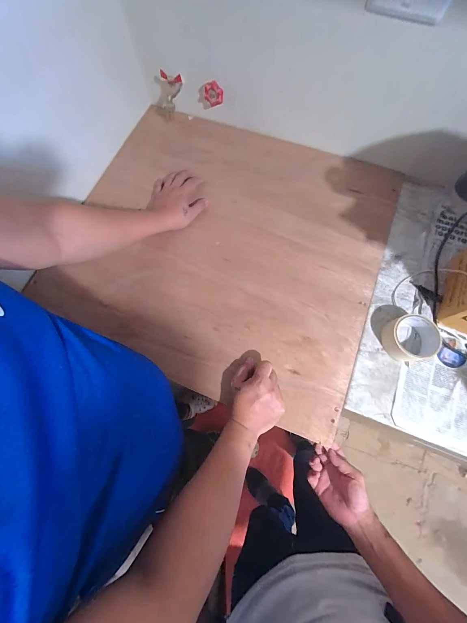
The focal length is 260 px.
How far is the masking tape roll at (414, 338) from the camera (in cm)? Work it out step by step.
Edges: (380, 338), (441, 338)
Physical size ≈ 12.0 cm
Size in pixels = 441 − 380 = 61 px
Distance = focal length × physical size / size in pixels = 260 × 12.0 / 61 = 51.1 cm
